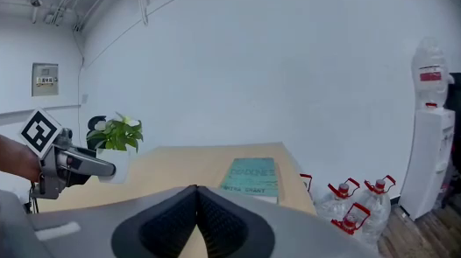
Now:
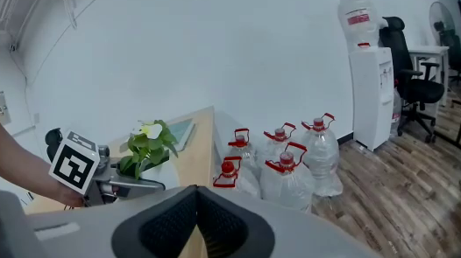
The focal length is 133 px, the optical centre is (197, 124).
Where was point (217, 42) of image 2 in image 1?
[301, 75]
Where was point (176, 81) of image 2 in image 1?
[247, 106]
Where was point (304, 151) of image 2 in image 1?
[367, 215]
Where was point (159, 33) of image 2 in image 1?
[239, 50]
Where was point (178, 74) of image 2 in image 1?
[251, 99]
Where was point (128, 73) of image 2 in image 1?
[195, 83]
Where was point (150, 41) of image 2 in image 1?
[227, 56]
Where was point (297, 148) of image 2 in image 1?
[360, 210]
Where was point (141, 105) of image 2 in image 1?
[201, 120]
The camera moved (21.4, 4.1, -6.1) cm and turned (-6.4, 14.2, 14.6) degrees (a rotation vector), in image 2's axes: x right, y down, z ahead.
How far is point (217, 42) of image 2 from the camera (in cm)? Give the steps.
Same point in image 1: (301, 75)
Lens distortion: too large to triangulate
Depth by eye ≈ 78.9 cm
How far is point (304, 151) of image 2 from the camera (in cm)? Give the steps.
Same point in image 1: (367, 215)
Lens distortion: too large to triangulate
Depth by eye ≈ 50.8 cm
